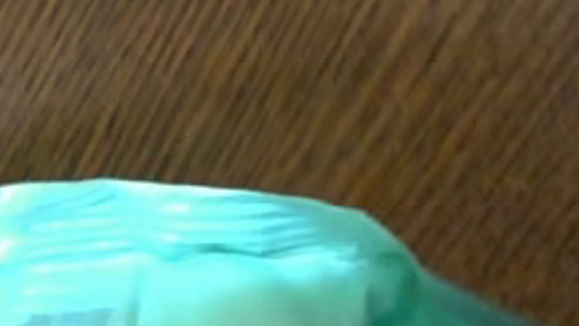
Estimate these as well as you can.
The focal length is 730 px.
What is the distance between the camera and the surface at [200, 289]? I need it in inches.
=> 2.7
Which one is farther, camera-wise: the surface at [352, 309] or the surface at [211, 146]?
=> surface at [211, 146]
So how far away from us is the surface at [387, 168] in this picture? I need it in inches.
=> 3.8
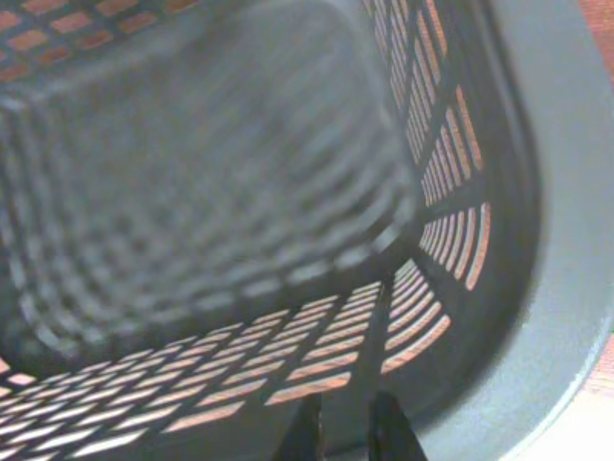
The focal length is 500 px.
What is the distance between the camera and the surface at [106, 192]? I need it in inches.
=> 16.1
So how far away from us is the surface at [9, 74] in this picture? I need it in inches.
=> 15.9
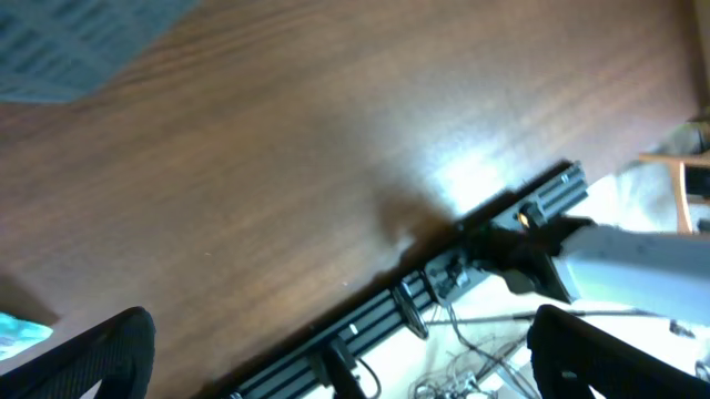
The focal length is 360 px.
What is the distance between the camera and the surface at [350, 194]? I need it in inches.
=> 17.2
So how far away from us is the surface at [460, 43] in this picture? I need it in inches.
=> 18.4
